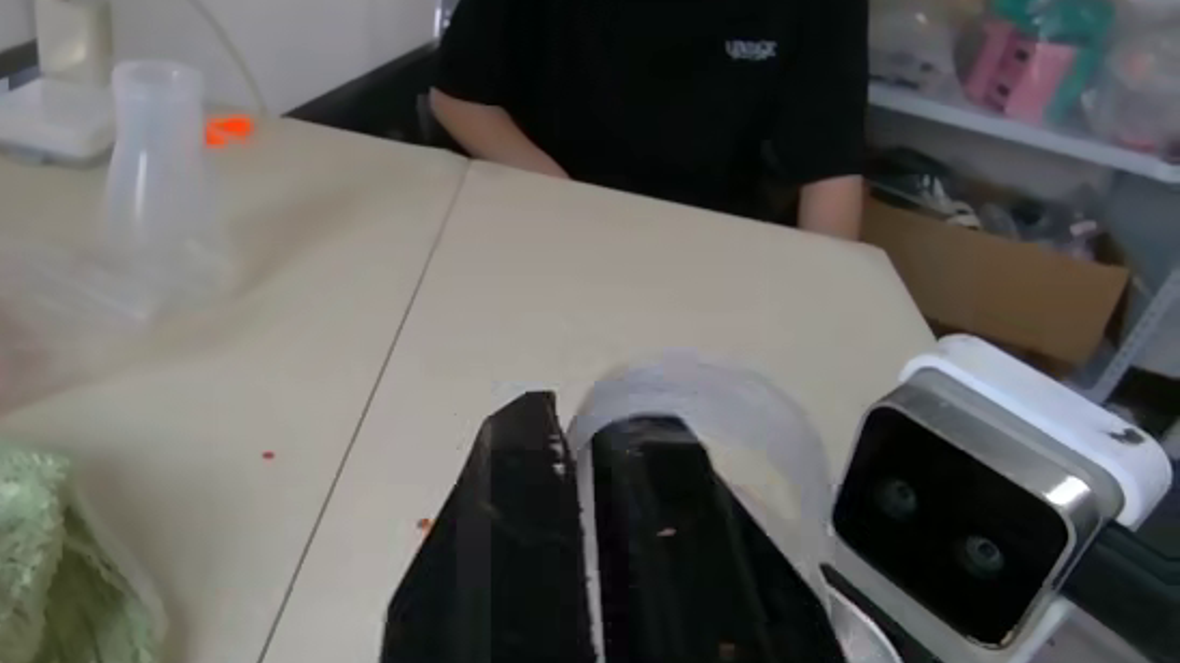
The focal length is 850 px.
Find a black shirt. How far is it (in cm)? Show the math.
Pixel: (675, 82)
Endpoints: (457, 11), (866, 49)
Size in pixels = √((866 - 457)² + (49 - 11)²) = 411 px
Physical size ≈ 47.3 cm
Distance = focal length · physical size / size in pixels = 850 · 47.3 / 411 = 97.8 cm
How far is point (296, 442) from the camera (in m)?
0.431
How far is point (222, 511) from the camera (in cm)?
38.2
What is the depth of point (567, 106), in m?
1.022
